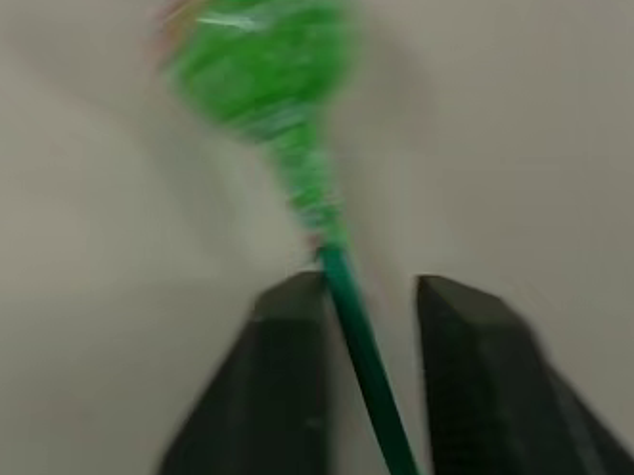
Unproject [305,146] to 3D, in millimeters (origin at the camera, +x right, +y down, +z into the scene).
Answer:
(-2, -13, 109)

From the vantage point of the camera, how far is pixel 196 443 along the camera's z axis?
6.9 cm

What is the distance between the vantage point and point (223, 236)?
115 millimetres

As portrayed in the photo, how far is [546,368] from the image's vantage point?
7.3 centimetres

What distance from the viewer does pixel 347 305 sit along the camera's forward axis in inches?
3.94

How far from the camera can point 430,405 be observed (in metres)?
0.090

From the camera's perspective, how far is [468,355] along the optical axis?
0.254 feet

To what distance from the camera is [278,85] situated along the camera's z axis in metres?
0.107

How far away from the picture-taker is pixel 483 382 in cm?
7.2

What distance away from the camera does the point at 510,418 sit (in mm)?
67
